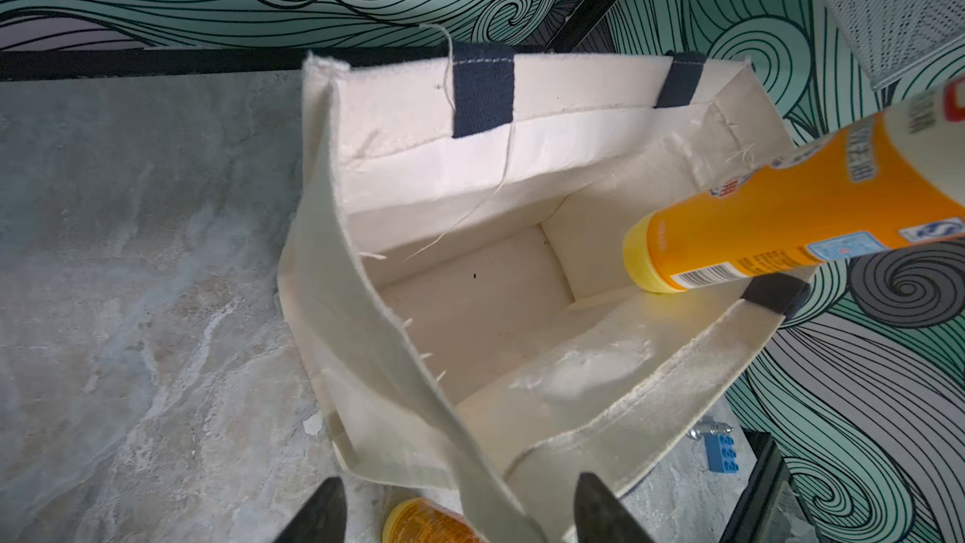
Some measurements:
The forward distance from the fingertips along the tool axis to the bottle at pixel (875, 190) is 7.1 centimeters.
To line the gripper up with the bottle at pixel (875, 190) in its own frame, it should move 15.5 centimeters to the right and 5.8 centimeters up.
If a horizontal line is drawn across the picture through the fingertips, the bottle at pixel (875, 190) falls above it.
